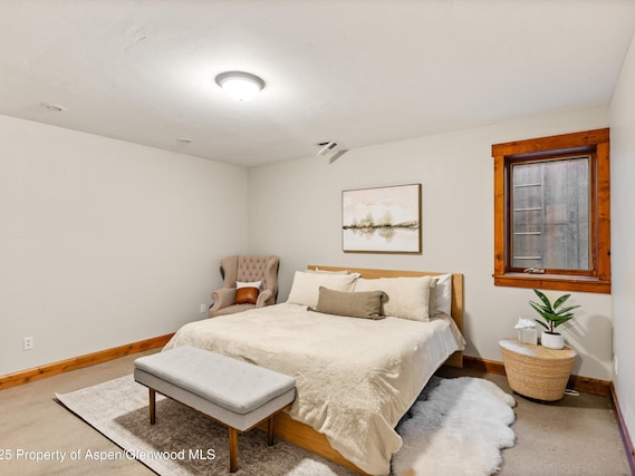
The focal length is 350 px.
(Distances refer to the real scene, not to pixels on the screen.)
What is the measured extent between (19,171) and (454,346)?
4468 mm

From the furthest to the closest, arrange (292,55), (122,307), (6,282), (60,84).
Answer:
(122,307), (6,282), (60,84), (292,55)

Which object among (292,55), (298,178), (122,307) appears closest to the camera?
(292,55)

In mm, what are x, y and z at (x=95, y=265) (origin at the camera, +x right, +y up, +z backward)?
(-2441, -308, -3889)

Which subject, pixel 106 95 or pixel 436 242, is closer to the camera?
pixel 106 95

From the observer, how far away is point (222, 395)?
2.01 meters

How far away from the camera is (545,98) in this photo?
2.79m

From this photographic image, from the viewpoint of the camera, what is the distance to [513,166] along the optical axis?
349cm

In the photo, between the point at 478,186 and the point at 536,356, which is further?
the point at 478,186

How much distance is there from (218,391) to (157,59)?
6.88ft

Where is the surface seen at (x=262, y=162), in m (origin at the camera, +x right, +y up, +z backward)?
(-0.81, 1.14, -5.22)

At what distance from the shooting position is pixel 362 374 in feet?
6.71

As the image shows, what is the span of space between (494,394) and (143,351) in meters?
3.87

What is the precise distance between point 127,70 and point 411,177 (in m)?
2.86

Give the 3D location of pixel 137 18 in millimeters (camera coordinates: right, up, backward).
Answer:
(-938, 1152, -1842)

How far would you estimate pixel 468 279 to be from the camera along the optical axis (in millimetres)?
3564

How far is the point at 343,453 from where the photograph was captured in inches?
76.0

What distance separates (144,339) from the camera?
169 inches

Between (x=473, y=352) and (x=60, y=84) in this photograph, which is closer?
(x=60, y=84)

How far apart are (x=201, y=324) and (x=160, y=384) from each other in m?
0.72

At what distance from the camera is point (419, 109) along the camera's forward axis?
120 inches

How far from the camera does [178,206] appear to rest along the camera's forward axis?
15.2ft

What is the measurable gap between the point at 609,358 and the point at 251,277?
13.4 feet
